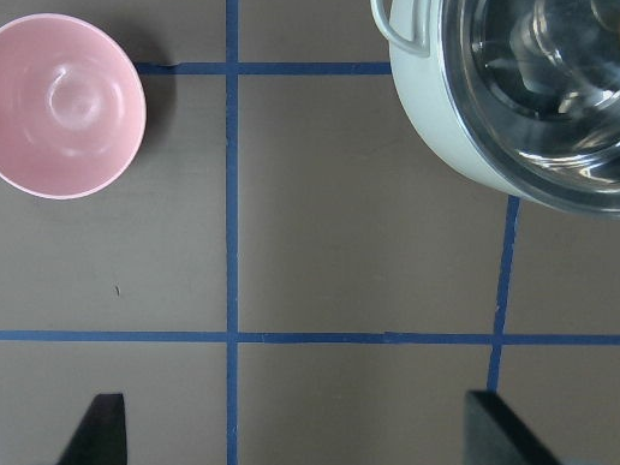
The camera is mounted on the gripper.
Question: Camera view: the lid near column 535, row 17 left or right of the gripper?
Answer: Right, no doubt.

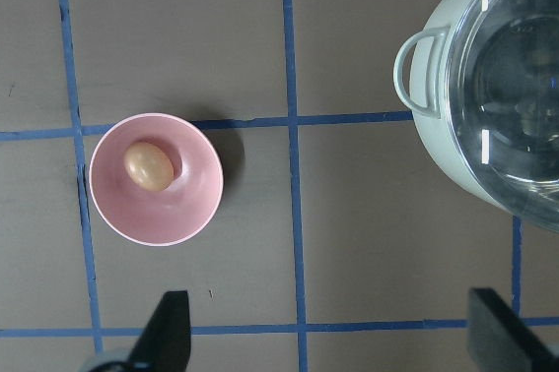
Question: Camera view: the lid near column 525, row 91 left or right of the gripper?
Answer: Right, no doubt.

